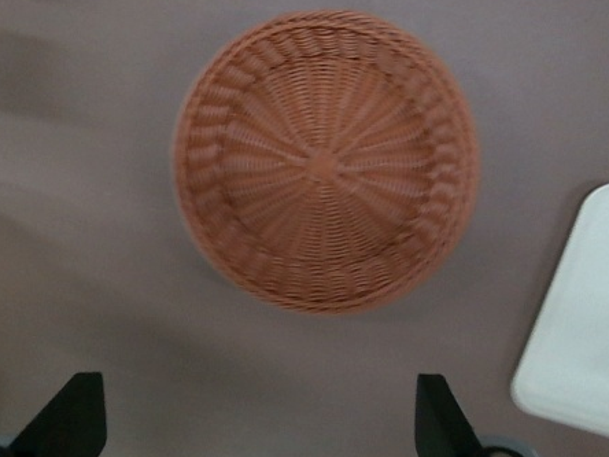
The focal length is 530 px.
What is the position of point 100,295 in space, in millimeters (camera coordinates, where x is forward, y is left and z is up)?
(627, 240, -78)

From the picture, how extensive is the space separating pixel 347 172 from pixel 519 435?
14.17 inches

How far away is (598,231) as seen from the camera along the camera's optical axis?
1.789ft

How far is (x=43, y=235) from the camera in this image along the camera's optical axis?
61.6 centimetres

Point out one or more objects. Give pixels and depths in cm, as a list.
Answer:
- basket (324, 162): 54.9 cm

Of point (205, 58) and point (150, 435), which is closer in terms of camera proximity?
point (205, 58)

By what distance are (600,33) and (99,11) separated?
50.5 cm

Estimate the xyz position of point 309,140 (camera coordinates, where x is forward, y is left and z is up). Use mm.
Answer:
(547, -5, 91)

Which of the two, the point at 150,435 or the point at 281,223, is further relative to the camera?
the point at 150,435

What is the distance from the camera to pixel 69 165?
59.3 cm

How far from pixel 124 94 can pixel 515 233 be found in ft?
1.450

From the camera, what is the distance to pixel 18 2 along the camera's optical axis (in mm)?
557

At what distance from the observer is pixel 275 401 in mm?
634

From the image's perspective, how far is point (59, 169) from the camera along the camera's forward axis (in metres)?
0.596

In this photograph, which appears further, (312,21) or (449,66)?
(449,66)

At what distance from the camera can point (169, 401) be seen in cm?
64.9

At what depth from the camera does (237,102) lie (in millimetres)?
542

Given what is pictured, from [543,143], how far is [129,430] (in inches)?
22.97
